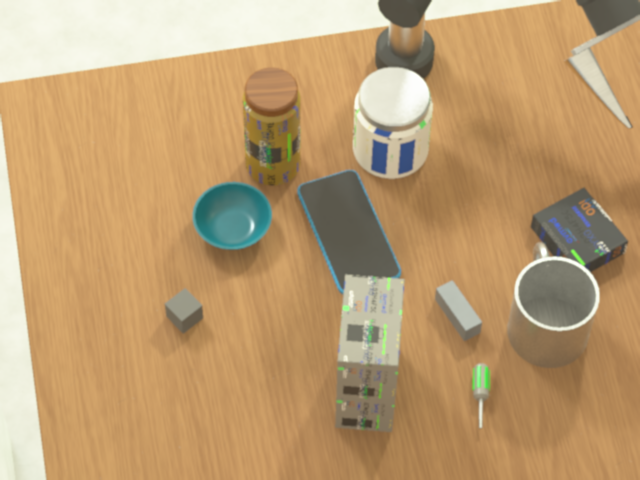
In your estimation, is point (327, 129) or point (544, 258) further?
point (327, 129)

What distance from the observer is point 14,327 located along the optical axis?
3.120 m

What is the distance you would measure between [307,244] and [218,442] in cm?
26.0

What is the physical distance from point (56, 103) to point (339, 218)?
36.7 cm

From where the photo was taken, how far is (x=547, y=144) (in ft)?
7.128

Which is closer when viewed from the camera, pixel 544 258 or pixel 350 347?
pixel 350 347

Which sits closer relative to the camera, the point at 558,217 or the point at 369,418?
the point at 369,418

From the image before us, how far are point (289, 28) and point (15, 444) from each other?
3.092ft

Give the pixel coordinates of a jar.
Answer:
(392, 122)

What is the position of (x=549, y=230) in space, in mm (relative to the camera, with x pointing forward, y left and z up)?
(2080, -254, 10)

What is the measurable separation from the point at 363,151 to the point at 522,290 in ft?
0.813

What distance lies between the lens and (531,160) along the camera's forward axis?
7.090 ft

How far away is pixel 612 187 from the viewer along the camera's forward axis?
214.3cm

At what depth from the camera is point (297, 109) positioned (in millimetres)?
2036

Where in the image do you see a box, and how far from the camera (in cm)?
(369,353), 185.8 cm

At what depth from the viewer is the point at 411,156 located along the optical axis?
2.111 m

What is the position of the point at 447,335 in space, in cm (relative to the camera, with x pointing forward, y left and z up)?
(204.2, -13.8, -10.4)

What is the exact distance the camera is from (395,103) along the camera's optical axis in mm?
2070

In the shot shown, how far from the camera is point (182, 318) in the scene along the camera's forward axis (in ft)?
6.616
